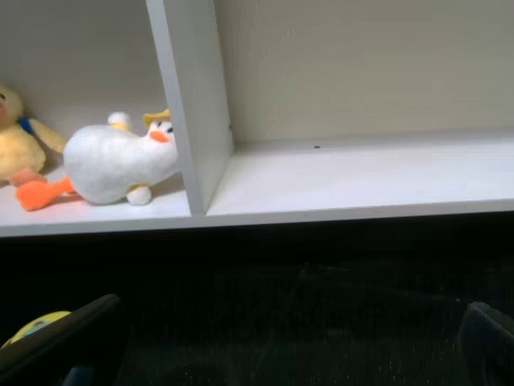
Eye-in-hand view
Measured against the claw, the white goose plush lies left.
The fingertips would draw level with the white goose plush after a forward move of 218 mm.
